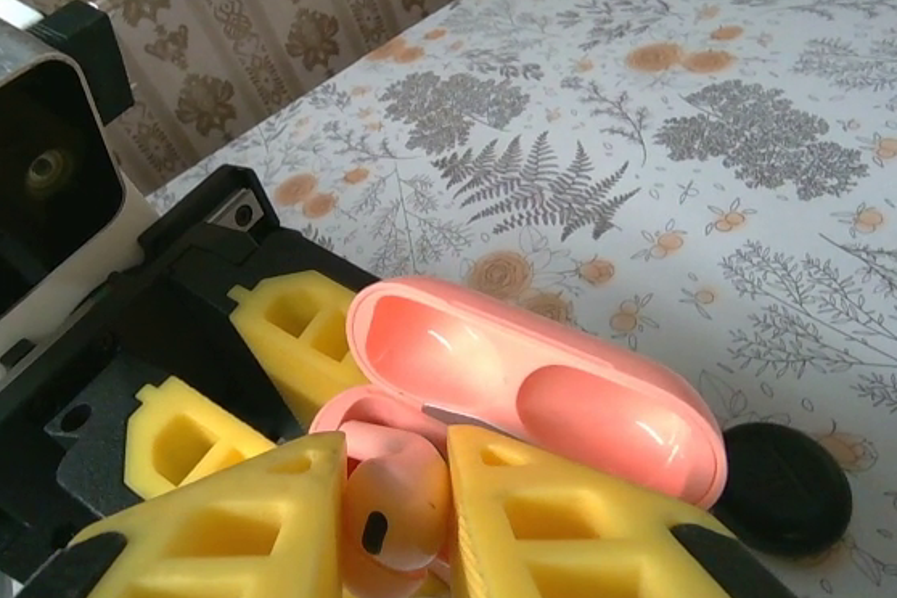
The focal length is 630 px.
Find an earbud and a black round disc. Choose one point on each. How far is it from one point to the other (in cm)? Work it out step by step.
Earbud: at (399, 489), depth ≈ 8.1 cm
Black round disc: at (788, 502), depth ≈ 22.5 cm
Gap across the image ≈ 15.9 cm
Depth gap = 22.5 - 8.1 = 14.4 cm
Distance = √(gap across the image² + depth gap²) = √(15.9² + 14.4²) = 21.5 cm
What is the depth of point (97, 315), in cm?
13.3
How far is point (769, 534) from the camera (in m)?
0.223
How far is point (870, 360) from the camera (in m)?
0.269
